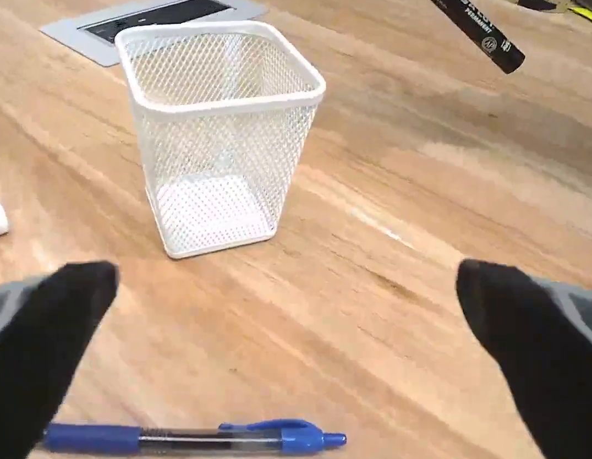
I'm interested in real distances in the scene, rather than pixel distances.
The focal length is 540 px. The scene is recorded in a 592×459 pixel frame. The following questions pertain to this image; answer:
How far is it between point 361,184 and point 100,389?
22.2 cm

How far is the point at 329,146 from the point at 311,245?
0.112 metres

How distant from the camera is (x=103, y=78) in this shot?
17.89 inches

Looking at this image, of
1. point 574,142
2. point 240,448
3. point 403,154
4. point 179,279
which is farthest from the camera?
point 574,142

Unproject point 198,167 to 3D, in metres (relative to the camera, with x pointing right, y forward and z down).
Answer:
(-0.048, 0.265, -0.029)

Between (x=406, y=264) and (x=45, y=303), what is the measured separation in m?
0.272

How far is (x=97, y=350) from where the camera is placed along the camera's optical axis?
0.266 meters

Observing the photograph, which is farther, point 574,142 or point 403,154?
point 574,142

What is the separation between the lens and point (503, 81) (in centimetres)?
56.2

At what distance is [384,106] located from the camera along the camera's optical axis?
0.484 metres

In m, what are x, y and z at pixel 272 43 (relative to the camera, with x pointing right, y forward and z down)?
(-0.014, 0.309, -0.110)

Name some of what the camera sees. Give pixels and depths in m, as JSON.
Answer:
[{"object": "blue pen", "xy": [193, 436], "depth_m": 0.235}]

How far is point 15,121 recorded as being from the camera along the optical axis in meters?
0.391

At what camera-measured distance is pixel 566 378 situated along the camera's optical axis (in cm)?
7.9

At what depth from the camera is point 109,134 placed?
1.303 feet

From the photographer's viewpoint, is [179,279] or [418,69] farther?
[418,69]

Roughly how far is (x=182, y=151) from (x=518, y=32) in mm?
614

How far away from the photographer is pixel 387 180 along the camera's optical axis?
39.9 centimetres
